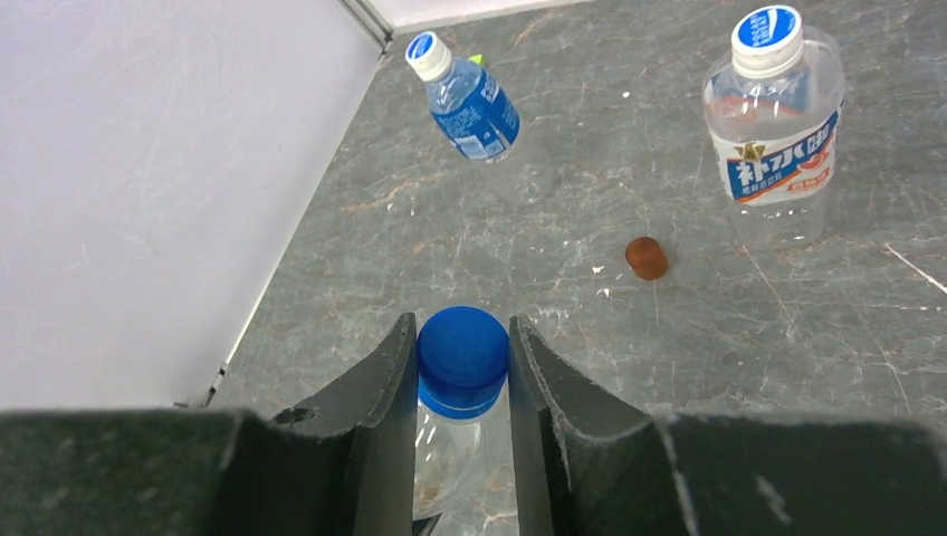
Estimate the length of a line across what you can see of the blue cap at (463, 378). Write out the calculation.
Real span ≈ 3.2 cm
Endpoints: (463, 306), (463, 418)
Span in pixels = 418 - 306 = 112 px
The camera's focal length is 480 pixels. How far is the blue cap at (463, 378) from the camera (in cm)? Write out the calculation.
Depth = focal length * real span / span in pixels = 480 * 3.2 / 112 = 13.7 cm
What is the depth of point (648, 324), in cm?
40.5
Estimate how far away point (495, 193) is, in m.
0.557
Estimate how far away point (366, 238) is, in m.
0.648
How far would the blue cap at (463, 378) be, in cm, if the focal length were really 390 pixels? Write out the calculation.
Depth = focal length * real span / span in pixels = 390 * 3.2 / 112 = 11.1 cm
